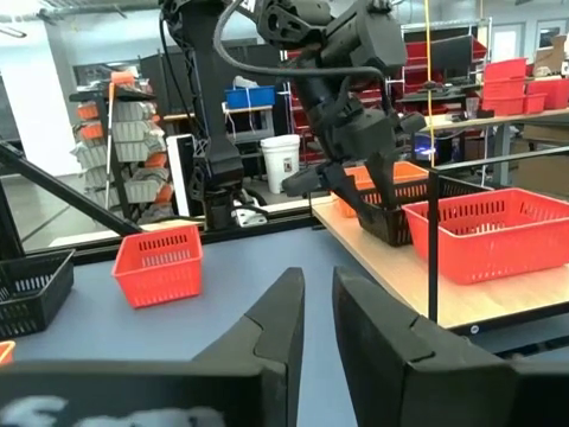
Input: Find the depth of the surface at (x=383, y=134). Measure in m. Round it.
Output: ~0.4 m.
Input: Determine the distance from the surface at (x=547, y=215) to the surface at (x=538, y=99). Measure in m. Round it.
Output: ~2.5 m.
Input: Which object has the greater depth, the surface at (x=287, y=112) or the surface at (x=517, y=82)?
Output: The surface at (x=287, y=112).
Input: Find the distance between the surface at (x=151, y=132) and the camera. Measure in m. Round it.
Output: ~2.4 m.
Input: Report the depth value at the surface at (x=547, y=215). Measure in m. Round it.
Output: ~0.4 m.
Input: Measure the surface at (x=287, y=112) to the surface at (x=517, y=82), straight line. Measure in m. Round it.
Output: ~1.8 m.
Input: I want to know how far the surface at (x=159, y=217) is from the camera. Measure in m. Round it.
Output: ~2.6 m.
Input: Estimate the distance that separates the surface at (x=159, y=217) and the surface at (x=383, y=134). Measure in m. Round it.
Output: ~2.4 m.
